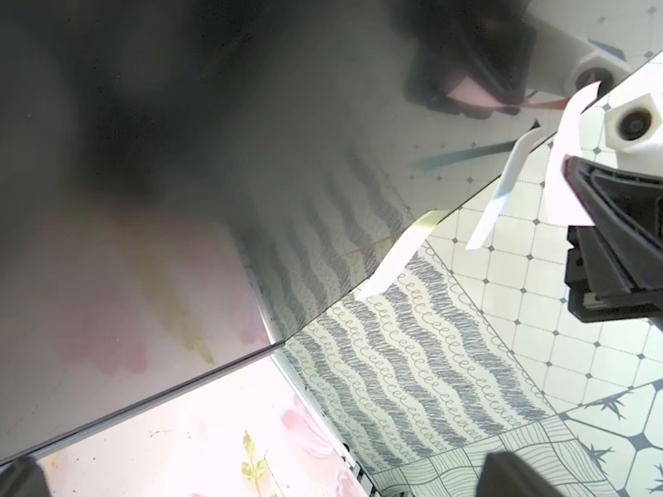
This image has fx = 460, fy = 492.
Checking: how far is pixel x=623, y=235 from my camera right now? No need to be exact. 29 centimeters
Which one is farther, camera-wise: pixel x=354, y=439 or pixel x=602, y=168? pixel x=354, y=439
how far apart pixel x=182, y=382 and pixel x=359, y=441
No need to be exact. 51 centimeters
